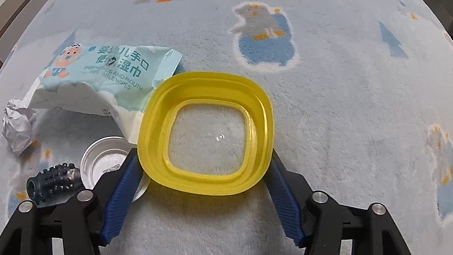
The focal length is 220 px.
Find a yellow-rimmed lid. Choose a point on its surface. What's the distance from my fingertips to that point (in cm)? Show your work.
Where the fingertips would meet: at (203, 163), depth: about 12.9 cm
Yellow-rimmed lid: at (186, 88), depth: about 13.8 cm
Forward = object depth - fingertip depth = 13.8 - 12.9 = 0.9 cm
Right of the fingertips: about -1.1 cm
Down from the fingertips: about -4.5 cm
Total distance = sqrt(forward^2 + right^2 + down^2) = sqrt(0.9^2 + (-1.1)^2 + (-4.5)^2) = 4.7 cm
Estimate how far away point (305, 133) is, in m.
0.12
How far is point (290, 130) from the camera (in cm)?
12.8
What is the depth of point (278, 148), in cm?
12.3
